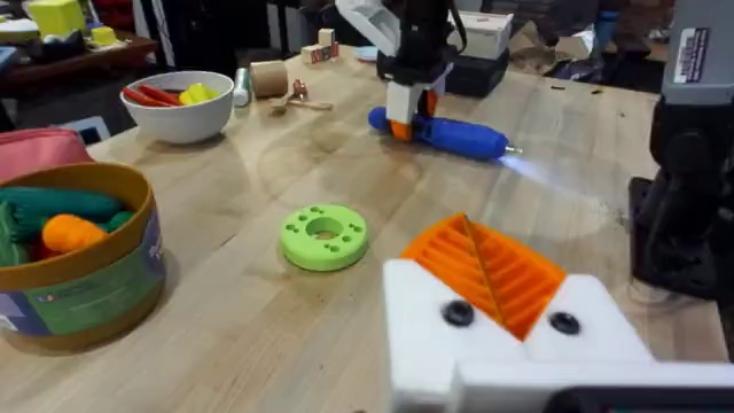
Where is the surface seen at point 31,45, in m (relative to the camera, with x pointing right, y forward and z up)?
(-0.985, 1.238, 0.490)

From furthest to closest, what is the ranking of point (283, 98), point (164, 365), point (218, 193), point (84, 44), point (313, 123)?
point (84, 44) > point (283, 98) > point (313, 123) > point (218, 193) > point (164, 365)

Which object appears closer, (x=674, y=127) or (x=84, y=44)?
(x=674, y=127)

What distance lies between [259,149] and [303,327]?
33.0 centimetres

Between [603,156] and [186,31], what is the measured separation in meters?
2.016

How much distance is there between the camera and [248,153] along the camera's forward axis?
0.592m

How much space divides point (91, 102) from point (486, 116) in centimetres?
314.5

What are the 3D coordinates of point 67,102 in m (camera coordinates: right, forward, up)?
(-2.088, 2.938, 0.761)

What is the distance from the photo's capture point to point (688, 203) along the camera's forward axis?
1.273 feet

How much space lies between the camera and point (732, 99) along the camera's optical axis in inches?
12.86

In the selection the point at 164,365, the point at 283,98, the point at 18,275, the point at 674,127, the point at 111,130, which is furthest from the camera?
the point at 111,130

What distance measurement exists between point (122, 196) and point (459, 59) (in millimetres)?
626

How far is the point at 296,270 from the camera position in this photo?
404 millimetres

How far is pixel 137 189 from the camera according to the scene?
14.39 inches

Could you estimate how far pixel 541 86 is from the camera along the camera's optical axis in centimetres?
83.6

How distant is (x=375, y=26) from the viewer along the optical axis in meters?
0.519

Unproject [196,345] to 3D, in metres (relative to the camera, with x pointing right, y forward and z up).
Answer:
(-0.133, 0.332, -0.107)

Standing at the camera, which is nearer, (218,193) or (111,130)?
(218,193)

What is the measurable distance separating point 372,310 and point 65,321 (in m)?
0.230

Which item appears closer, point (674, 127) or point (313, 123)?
point (674, 127)

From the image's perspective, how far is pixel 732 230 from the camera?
0.415m

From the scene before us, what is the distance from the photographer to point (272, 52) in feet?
8.127

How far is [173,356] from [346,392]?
0.138 metres
